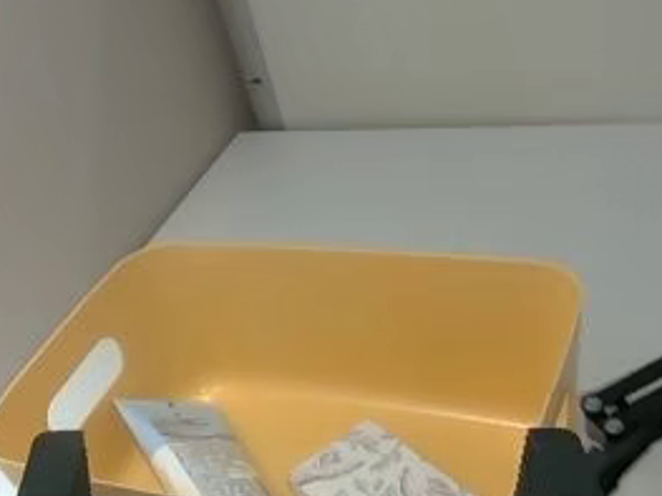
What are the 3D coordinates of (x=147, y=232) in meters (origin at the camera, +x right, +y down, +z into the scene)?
(-0.164, -0.013, 0.880)

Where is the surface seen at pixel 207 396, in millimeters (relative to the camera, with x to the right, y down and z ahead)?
(-88, 106, 699)

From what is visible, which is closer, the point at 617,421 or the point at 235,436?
the point at 617,421

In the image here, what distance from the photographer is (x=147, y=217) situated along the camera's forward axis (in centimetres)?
87.8

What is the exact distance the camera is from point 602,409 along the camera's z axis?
0.977 feet

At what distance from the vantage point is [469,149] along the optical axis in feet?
2.925

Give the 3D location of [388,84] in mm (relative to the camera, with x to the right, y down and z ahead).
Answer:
(52, -147, 928)

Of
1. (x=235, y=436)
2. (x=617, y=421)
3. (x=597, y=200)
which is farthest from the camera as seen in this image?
(x=597, y=200)

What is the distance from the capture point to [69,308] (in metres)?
0.775

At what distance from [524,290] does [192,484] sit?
21.6 centimetres

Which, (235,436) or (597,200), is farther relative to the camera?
(597,200)

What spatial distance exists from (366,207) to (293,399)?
0.233m

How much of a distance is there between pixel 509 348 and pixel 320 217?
0.303 metres

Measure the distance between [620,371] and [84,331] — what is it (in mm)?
341

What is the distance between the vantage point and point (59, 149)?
0.749 meters

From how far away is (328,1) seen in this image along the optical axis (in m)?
0.895

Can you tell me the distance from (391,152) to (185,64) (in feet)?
0.671

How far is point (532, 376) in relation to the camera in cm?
59.7

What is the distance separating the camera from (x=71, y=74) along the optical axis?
29.76 inches

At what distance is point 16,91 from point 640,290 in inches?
17.87

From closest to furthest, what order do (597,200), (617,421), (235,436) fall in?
(617,421)
(235,436)
(597,200)

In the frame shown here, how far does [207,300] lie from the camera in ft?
2.183
